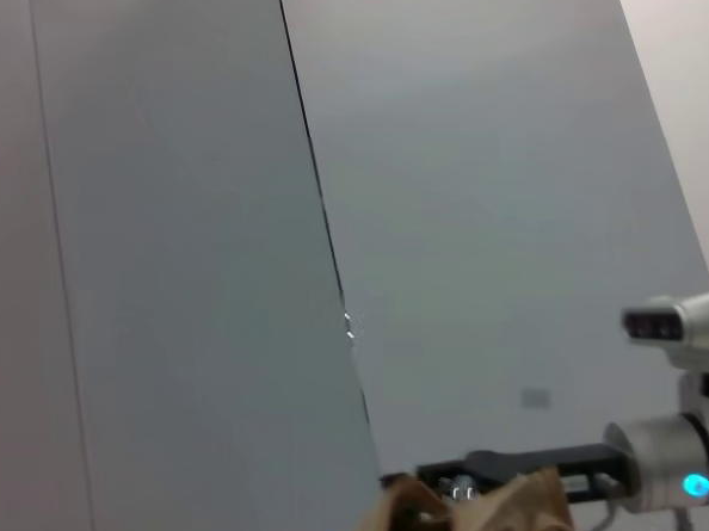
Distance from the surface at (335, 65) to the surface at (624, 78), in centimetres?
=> 37 cm
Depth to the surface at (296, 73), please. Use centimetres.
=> 101 cm
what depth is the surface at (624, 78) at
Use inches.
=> 33 in
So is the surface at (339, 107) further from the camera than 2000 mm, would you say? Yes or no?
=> no
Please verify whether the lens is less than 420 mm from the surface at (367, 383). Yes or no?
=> no
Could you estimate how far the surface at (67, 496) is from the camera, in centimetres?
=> 51 cm
